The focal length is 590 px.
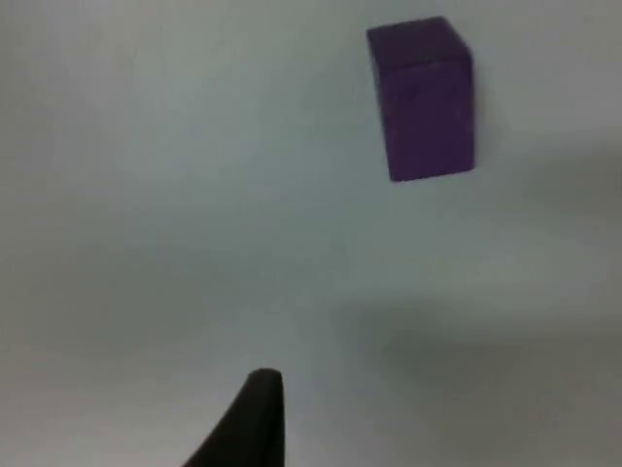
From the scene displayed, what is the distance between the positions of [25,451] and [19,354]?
0.040 metres

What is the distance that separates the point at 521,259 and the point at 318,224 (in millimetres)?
68

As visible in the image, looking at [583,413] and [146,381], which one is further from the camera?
[146,381]

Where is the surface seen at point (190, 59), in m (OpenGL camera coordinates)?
(-0.042, 0.068, -0.212)

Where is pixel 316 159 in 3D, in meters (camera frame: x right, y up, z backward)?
(0.002, 0.031, -0.203)

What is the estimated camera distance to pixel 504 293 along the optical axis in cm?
19.6

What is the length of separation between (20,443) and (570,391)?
0.209 meters

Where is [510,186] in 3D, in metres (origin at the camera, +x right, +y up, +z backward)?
(0.067, 0.022, -0.200)

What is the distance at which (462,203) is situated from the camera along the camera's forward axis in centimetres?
20.0

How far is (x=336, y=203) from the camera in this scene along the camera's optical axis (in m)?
0.201

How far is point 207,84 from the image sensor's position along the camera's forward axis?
0.694 ft

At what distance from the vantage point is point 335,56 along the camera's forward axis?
0.686ft

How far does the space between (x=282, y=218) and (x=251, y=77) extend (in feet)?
0.168

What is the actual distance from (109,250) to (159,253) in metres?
0.020

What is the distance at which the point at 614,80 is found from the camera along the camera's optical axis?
20.4 cm

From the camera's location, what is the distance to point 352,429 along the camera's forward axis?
20.1cm

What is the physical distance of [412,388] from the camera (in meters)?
0.201

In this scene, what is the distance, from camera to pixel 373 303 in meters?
0.199

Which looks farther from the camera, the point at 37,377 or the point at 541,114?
the point at 37,377

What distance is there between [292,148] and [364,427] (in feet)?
0.324
